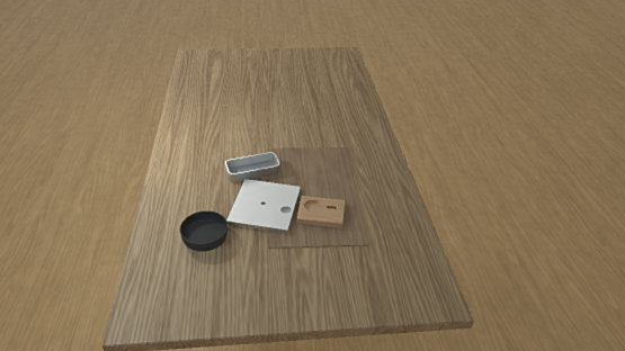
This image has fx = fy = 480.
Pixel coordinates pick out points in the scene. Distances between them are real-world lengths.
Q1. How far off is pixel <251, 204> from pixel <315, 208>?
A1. Approx. 15 cm

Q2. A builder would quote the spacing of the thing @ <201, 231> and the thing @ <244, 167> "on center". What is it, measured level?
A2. Approx. 25 cm

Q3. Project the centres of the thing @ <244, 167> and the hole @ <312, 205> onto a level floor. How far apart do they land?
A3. Approx. 21 cm

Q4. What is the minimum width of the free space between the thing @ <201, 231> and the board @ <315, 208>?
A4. Approx. 16 cm

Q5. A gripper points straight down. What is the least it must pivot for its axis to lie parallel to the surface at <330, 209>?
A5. Approx. 88 degrees

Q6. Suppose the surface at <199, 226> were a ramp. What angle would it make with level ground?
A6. Approx. 1 degree

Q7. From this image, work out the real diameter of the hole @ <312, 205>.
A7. Approx. 4 cm

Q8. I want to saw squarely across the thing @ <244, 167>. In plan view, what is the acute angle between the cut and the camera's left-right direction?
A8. Approx. 68 degrees

